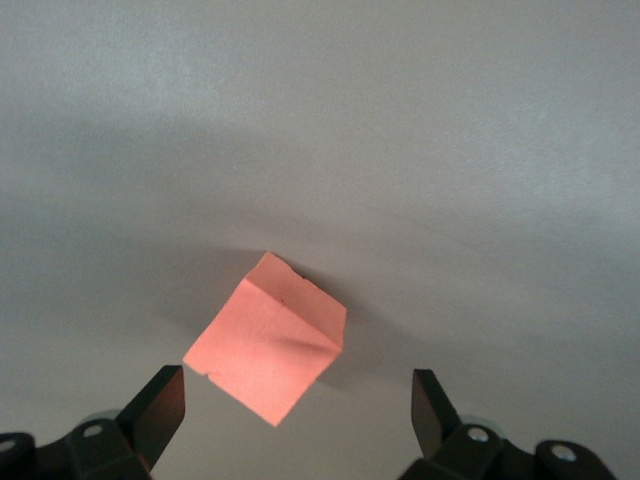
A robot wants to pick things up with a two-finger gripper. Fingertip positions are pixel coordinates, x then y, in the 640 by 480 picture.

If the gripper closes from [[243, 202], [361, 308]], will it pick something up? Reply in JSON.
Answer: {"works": false, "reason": "slips"}

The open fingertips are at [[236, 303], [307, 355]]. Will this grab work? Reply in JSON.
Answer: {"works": false, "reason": "too_narrow"}

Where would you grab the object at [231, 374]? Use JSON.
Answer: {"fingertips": [[214, 287], [328, 370]]}

